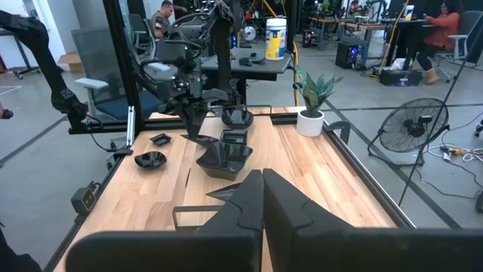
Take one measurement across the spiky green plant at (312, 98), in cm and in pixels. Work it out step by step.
Actual size ≈ 14.4 cm
Edge pixels: (309, 117), (317, 79)
Apparent size = √((317 - 309)² + (117 - 79)²) = 39 px
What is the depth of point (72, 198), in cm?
56.7
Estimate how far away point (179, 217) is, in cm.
36.5
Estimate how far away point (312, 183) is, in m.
0.68
